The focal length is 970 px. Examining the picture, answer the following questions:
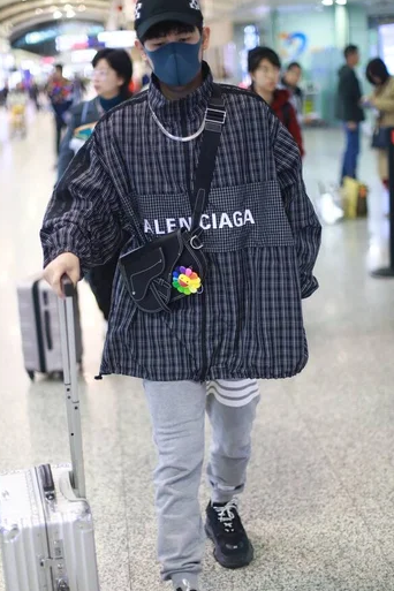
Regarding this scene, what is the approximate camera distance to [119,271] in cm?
248

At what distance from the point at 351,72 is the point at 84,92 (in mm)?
39447

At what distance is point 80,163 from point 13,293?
15.5 feet

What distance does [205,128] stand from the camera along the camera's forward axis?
236cm

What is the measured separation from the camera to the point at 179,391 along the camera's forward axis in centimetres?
239

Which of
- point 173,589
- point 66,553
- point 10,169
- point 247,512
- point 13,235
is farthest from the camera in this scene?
point 10,169

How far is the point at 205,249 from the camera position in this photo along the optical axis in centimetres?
239

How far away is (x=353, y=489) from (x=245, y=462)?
2.42 feet

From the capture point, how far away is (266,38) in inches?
647

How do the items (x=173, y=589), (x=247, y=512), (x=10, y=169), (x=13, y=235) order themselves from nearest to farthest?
(x=173, y=589) < (x=247, y=512) < (x=13, y=235) < (x=10, y=169)

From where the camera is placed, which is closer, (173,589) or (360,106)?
(173,589)

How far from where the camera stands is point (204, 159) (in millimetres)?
2344

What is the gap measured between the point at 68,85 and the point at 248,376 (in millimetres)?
17833

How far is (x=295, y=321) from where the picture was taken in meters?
2.46

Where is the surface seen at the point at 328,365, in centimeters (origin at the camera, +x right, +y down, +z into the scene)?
(66, 35, 487)

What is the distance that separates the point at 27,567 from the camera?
213 centimetres

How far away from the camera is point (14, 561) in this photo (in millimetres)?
2122

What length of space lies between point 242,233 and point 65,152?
2.47 m

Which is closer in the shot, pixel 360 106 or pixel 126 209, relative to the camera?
pixel 126 209

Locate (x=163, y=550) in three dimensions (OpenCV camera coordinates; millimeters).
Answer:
(-84, 632, 2411)

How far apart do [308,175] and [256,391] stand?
35.0ft

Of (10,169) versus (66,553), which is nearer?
(66,553)

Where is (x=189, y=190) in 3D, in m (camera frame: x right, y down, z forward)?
(-0.02, -0.25, 2.37)
